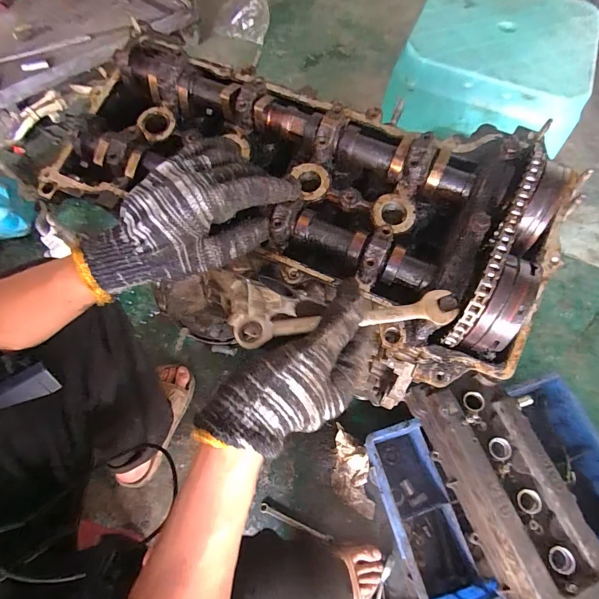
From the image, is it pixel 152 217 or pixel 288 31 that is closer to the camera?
pixel 152 217

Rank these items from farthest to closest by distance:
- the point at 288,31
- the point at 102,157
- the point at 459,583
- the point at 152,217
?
the point at 288,31
the point at 459,583
the point at 102,157
the point at 152,217

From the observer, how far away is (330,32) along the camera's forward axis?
4.276 ft

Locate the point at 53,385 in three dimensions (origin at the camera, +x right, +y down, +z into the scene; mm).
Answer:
(-223, 81, 326)

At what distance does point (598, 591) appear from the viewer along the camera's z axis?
1.559 feet

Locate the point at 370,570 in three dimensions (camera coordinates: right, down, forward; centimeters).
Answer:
(12.7, 48.8, 59.5)

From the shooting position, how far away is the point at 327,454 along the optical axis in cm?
72.3

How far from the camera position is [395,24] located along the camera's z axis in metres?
1.390

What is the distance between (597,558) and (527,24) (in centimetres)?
84.2

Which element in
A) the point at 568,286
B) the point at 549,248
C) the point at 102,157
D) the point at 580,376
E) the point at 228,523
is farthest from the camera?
the point at 568,286

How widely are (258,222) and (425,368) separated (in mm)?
188

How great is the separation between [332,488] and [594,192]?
43.67 inches

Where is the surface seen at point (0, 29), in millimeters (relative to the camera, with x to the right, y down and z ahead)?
(-794, -702, 1083)

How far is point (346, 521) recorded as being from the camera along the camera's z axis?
2.191 ft

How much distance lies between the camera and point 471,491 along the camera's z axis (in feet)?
1.863

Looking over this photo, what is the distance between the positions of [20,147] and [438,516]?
4.503ft

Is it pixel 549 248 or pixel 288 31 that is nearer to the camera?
pixel 549 248

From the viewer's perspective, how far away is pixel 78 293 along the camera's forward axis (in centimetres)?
31.6

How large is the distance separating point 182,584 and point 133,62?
469 mm

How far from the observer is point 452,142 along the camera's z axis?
36.8cm

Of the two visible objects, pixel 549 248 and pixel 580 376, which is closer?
pixel 549 248

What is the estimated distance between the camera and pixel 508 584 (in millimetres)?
515
